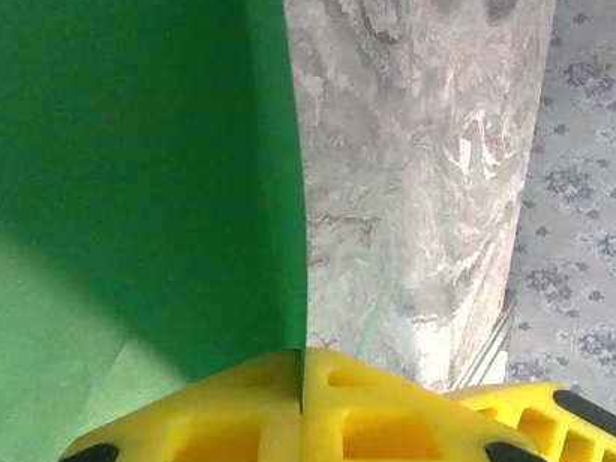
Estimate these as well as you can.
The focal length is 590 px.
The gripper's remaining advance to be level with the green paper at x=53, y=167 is 0.028 m.
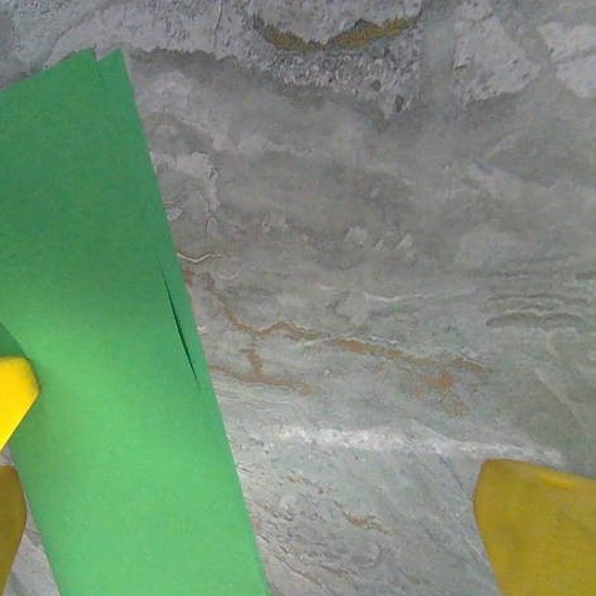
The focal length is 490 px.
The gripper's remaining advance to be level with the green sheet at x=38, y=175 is 0.102 m.
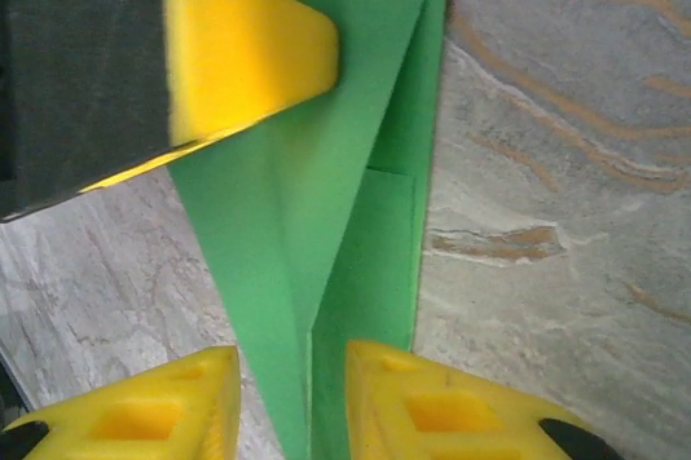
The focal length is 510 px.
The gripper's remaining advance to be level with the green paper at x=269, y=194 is 0.050 m.
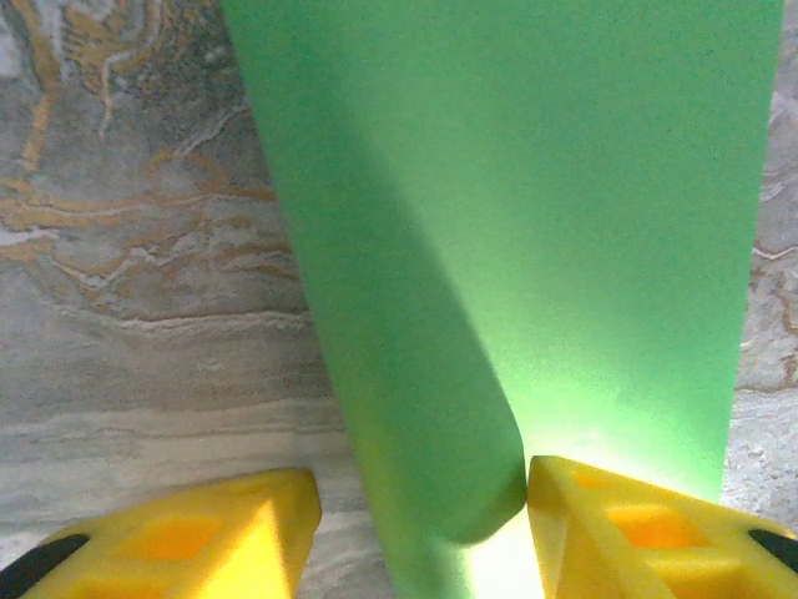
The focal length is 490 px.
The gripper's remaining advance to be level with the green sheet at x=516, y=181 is 0.012 m.
